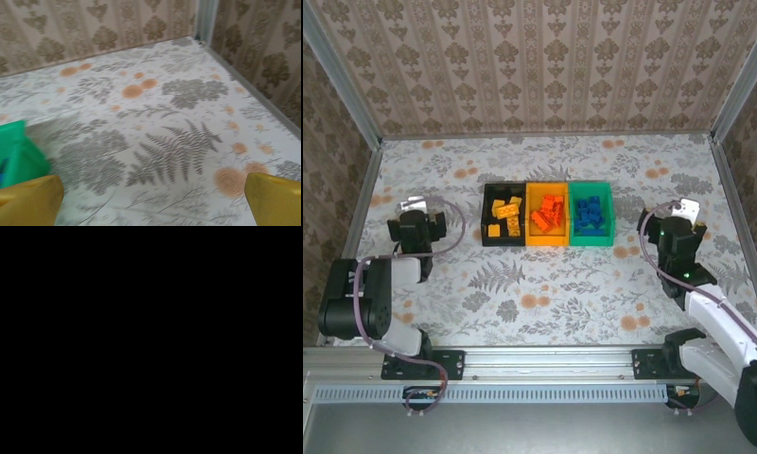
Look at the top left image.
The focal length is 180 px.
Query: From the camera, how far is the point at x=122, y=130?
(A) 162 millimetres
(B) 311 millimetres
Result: (B)
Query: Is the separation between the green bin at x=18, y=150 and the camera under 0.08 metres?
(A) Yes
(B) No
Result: (B)
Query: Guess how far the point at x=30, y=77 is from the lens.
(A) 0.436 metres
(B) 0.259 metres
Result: (A)
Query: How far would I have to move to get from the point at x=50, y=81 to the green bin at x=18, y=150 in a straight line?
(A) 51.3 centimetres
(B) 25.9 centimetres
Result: (B)
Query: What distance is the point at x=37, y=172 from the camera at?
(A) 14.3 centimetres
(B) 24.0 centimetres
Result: (B)
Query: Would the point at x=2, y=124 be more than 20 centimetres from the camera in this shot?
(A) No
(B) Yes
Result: (B)
